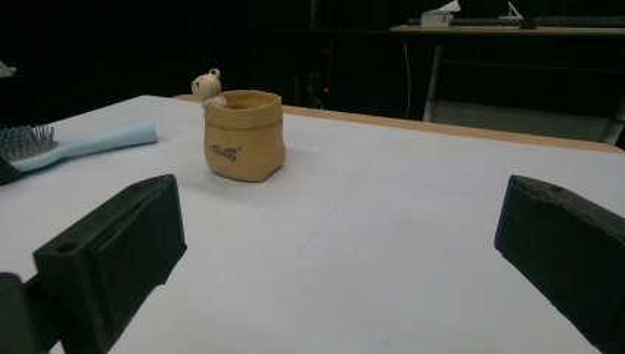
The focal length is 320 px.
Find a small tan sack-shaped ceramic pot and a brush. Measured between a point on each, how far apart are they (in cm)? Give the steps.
Small tan sack-shaped ceramic pot: at (243, 142), depth ~ 30.1 cm
Brush: at (31, 151), depth ~ 35.9 cm
Gap in the image plane ~ 25.3 cm
Depth gap = 35.9 - 30.1 = 5.8 cm
Total distance = sqrt(gap in the image plane**2 + depth gap**2) = sqrt(25.3**2 + 5.8**2) = 26.0 cm
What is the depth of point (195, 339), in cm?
17.1
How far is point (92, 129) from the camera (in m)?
0.48
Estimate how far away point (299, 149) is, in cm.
39.2
